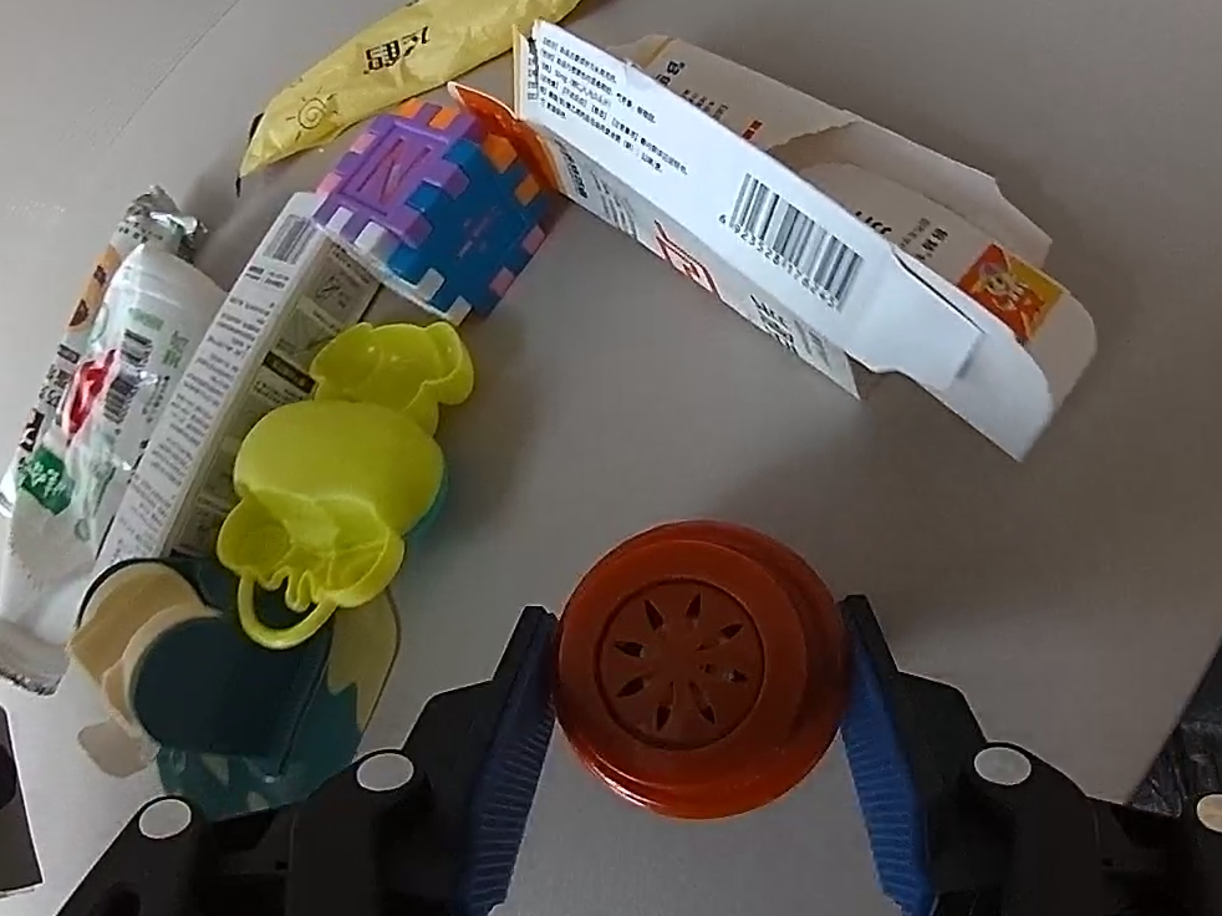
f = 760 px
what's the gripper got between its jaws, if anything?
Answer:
It's holding a round reddish-orange object with a ring of small slits on top.
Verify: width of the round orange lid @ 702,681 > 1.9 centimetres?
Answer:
Yes
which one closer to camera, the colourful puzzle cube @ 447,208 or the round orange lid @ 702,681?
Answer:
The round orange lid
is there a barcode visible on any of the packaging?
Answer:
Yes, there's a barcode on the white carton.
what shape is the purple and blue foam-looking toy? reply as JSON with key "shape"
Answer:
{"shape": "cube"}
